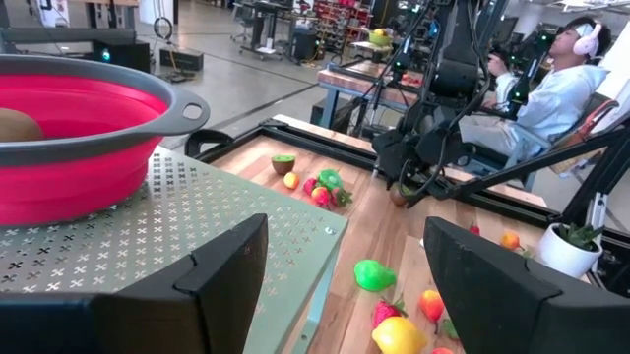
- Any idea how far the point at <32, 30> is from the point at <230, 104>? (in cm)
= 181.5
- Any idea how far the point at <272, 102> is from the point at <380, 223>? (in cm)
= 351.8
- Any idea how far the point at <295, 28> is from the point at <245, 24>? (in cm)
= 107.5
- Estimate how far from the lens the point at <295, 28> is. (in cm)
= 537.9
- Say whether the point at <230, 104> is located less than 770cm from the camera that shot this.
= Yes
